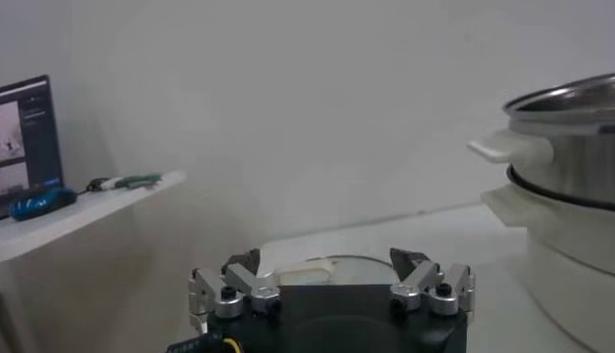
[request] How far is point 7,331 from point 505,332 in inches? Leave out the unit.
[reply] 48.4
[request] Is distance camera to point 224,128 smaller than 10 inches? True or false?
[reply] False
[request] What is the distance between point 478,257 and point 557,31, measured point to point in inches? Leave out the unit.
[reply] 16.9
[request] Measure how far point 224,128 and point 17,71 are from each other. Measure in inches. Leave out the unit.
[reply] 20.0
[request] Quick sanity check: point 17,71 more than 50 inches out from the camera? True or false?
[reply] False
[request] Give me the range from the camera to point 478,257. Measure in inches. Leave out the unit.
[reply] 18.5
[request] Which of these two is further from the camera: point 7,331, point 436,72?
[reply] point 7,331
